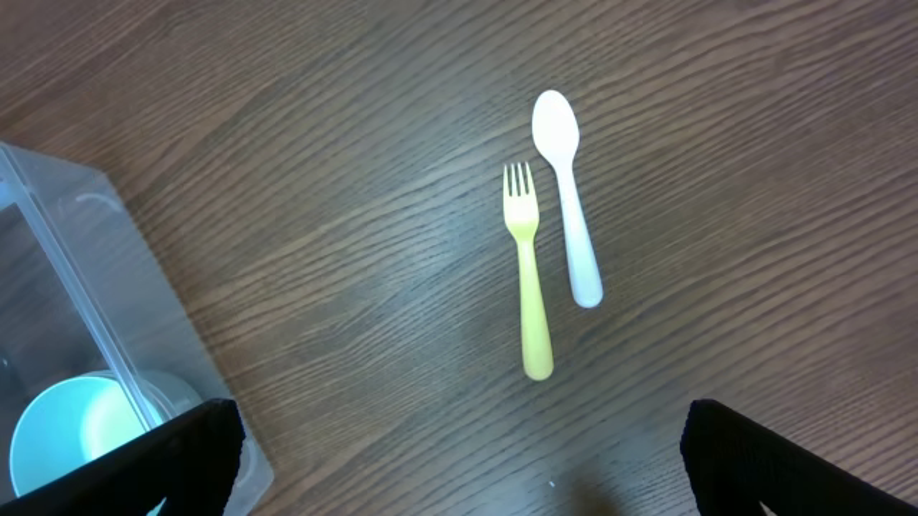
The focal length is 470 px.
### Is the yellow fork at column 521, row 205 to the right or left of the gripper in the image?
right

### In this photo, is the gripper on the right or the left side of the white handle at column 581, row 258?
left

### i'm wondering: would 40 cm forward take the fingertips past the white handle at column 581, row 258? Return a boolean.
true

